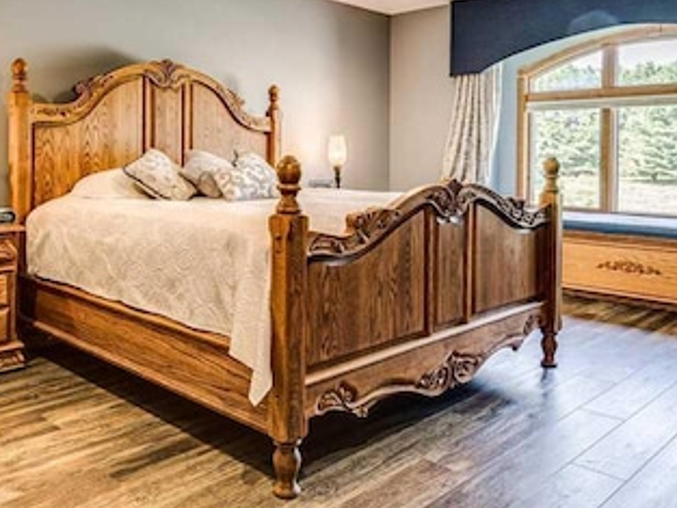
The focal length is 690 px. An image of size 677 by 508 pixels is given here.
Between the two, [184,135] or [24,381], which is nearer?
[24,381]

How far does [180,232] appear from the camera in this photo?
2.74 metres

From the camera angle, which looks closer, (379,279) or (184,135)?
(379,279)

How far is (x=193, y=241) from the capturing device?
2664 mm

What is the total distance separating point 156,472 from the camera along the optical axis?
2479 millimetres

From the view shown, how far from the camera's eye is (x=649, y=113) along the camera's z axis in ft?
18.7

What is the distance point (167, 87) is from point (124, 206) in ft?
4.48

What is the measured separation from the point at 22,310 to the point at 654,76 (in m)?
5.00

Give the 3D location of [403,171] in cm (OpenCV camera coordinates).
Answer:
(61, -81, 666)

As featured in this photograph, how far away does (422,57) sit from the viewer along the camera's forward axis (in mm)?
6318

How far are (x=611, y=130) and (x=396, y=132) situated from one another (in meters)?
1.86

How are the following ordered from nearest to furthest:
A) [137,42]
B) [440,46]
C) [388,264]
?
[388,264]
[137,42]
[440,46]

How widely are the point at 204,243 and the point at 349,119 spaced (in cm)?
380

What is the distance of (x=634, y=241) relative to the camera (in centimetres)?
523

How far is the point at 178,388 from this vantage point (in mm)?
2787

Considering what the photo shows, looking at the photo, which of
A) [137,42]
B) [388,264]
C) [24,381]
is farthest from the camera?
[137,42]

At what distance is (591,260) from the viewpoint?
547 centimetres

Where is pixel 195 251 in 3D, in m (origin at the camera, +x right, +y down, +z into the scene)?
(-0.56, -0.01, 2.65)

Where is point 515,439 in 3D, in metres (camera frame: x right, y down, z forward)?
(0.69, 0.73, 2.86)

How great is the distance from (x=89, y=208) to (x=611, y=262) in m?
3.85

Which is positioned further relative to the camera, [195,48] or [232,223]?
[195,48]

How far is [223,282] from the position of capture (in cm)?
252

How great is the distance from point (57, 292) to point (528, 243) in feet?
8.12
